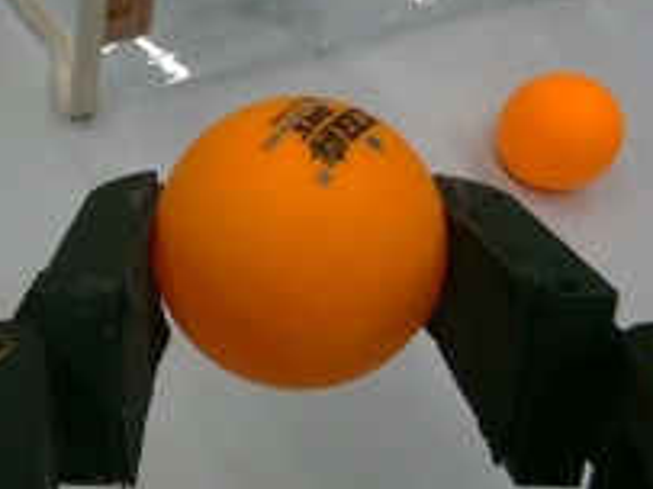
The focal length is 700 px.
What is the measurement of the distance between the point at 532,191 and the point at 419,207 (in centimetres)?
19.3

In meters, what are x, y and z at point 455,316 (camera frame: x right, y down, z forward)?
(0.015, 0.008, 0.086)

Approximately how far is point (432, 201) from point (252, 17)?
0.717 feet

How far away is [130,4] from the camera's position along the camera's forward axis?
0.202m

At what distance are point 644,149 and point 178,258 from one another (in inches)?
9.99

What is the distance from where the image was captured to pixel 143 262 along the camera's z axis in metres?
0.074

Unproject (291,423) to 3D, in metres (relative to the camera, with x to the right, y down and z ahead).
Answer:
(-0.010, 0.048, 0.193)

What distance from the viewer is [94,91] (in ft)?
0.715

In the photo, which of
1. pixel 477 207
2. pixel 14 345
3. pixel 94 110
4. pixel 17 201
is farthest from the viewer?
pixel 94 110

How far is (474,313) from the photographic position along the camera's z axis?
0.081 m

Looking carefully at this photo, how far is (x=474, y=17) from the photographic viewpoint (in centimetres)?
30.7

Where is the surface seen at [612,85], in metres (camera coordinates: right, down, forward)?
(0.118, -0.067, 0.302)

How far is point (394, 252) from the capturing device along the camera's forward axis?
7.3 cm

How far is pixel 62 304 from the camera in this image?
0.062 metres

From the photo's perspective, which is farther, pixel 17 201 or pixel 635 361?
pixel 17 201

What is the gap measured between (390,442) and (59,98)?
154 millimetres

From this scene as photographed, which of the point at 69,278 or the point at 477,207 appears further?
the point at 477,207

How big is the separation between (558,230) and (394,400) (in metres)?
0.090

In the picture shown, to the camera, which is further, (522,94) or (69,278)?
(522,94)

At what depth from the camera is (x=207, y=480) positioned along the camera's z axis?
180 mm

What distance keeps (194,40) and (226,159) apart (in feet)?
0.677

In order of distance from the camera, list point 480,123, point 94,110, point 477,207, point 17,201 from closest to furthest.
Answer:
point 477,207 → point 17,201 → point 94,110 → point 480,123

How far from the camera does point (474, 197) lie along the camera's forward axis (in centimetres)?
8.8
